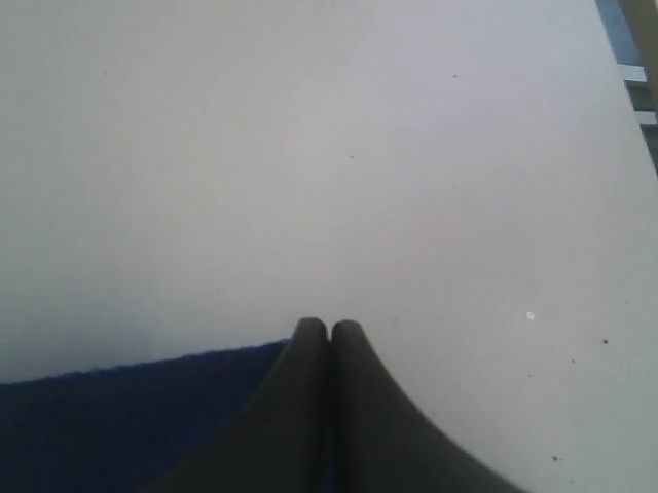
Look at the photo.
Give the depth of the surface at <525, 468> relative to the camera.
I'd estimate 18.8 cm.

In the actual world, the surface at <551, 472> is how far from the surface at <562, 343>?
They're about 5.1 cm apart.

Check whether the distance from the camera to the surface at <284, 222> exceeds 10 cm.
Yep.

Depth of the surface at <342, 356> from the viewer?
9.6 cm.

